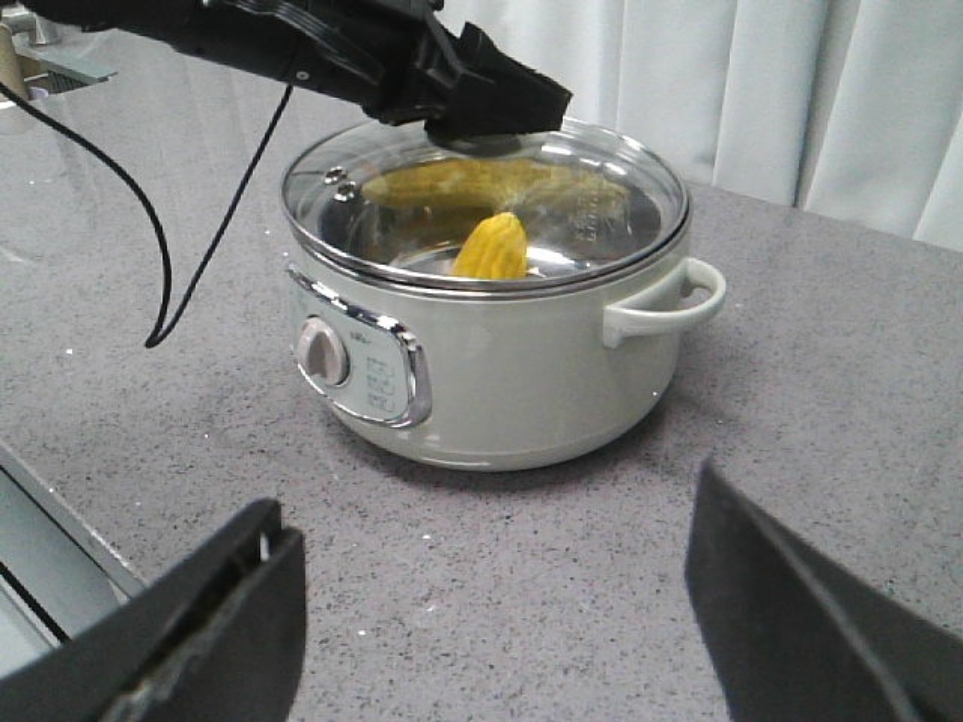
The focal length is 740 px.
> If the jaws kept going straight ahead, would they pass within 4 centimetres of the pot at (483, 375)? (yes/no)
no
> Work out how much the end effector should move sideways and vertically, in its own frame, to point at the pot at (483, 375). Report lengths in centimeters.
0.1 centimetres left and 7.4 centimetres down
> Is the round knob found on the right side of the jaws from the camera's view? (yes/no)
no
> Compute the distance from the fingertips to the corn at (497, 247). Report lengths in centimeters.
37.7 centimetres
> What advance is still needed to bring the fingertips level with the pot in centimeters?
24.4 centimetres
